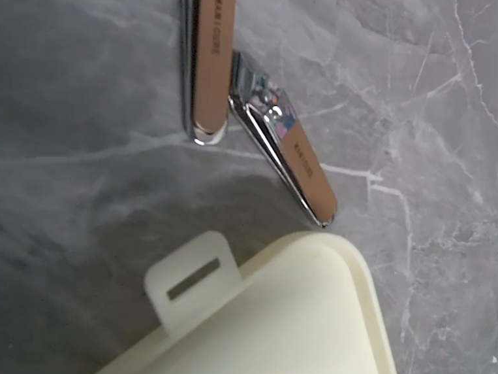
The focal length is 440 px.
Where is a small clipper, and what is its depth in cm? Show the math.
Position in the image: (258, 98)
Opposite edges: (262, 152), (301, 125)
Size in pixels = √((301 - 262)² + (152 - 125)²) = 47 px
True size ≈ 1.4 cm
Distance from the camera = focal length · true size / size in pixels = 440 · 1.4 / 47 = 13.1 cm
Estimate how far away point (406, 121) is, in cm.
18.0
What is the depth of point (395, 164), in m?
0.177
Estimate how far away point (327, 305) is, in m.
0.144
